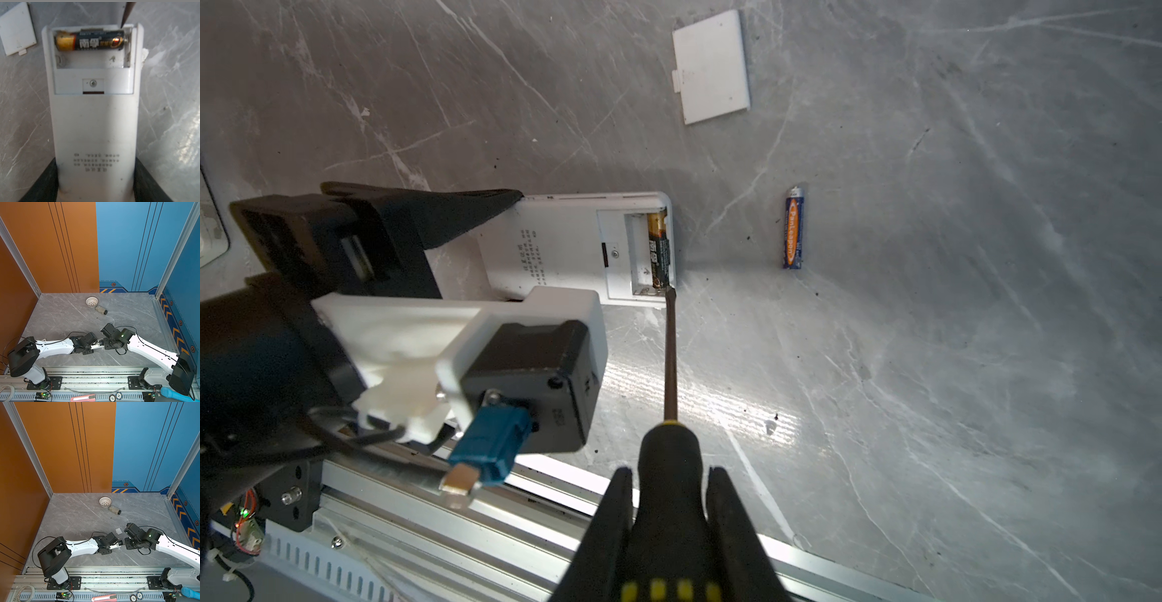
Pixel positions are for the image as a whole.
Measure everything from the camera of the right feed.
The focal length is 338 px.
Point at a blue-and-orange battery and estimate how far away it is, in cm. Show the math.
Position in the image: (792, 228)
Endpoints: (792, 268), (795, 187)
Span in pixels = √((795 - 792)² + (268 - 187)²) = 81 px
True span ≈ 4.4 cm
Distance = focal length × true span / span in pixels = 338 × 4.4 / 81 = 18.4 cm
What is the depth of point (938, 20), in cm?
17.6
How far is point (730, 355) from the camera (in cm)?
21.2
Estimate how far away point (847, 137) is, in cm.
18.9
